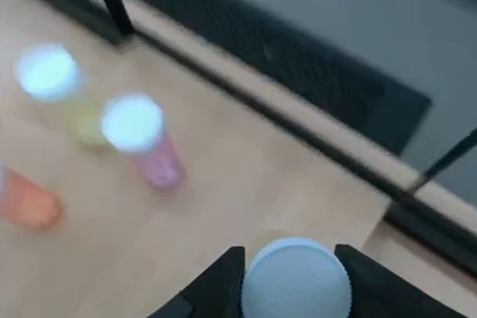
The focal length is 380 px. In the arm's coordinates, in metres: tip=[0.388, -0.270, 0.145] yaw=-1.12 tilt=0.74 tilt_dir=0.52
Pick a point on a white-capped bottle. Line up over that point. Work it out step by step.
White-capped bottle: pixel (296, 296)
Spot straight below the gripper: (290, 261)
Offset right in the picture ≈ 0.001 m
Offset up in the picture ≈ -0.013 m
Picture right, in the arm's axes = (cos(yaw), sin(yaw)) = (cos(-1.12), sin(-1.12)) = (0.436, -0.900)
Picture up, in the arm's axes = (-sin(yaw), cos(yaw)) = (0.900, 0.436)
Move = offset right × picture right + offset up × picture up = 0.001 × (0.436, -0.900) + (-0.013) × (0.900, 0.436) = (-0.011, -0.007) m
New position = tip + move = (0.388, -0.270) + (-0.011, -0.007) = (0.377, -0.277) m
Length of the move = √((-0.011)² + (-0.007)²) = 0.013 m
Lined up before moving (within 0.02 m)? 0.013 < 0.02, so yes
